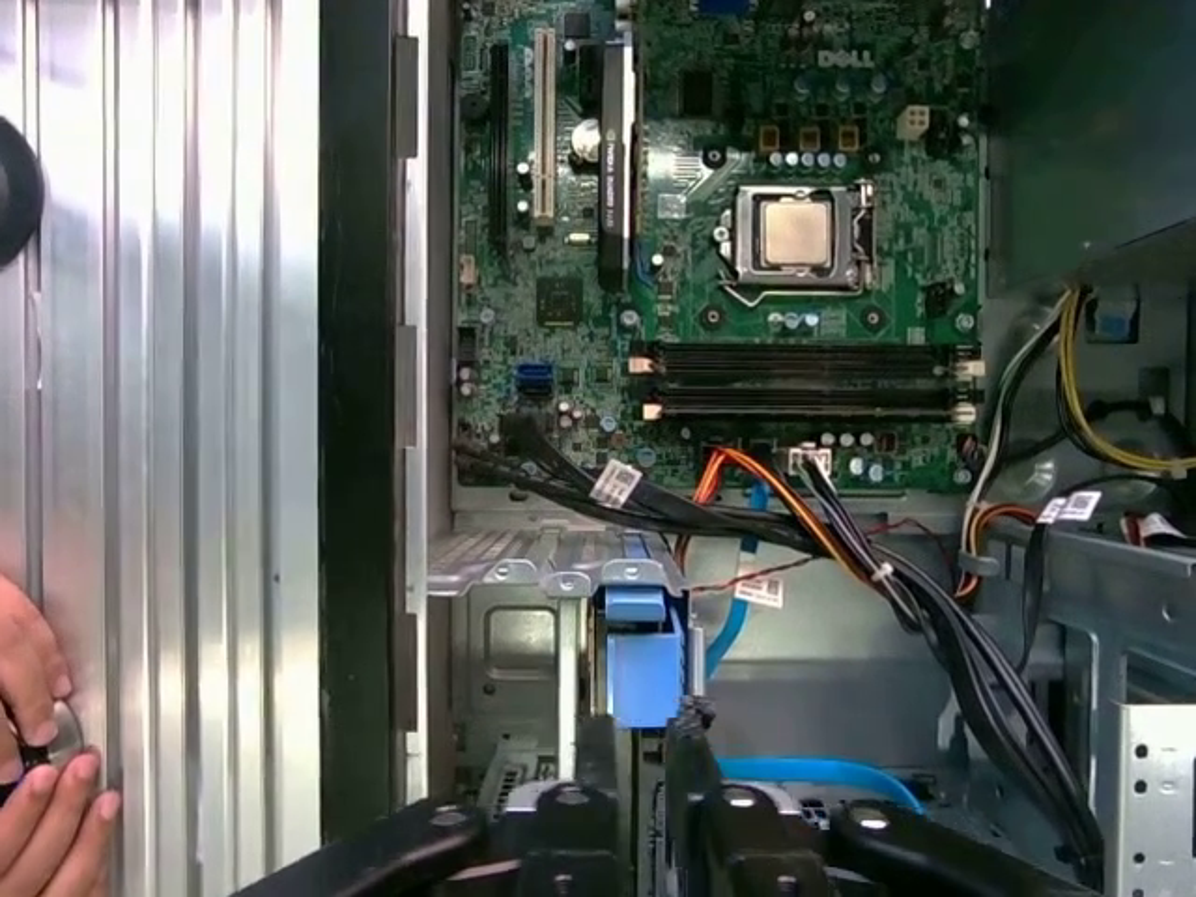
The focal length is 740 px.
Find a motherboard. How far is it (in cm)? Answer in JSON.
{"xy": [720, 197], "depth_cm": 34.3}
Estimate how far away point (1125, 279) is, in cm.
31.4
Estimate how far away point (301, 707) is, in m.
0.368
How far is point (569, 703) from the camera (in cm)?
21.0
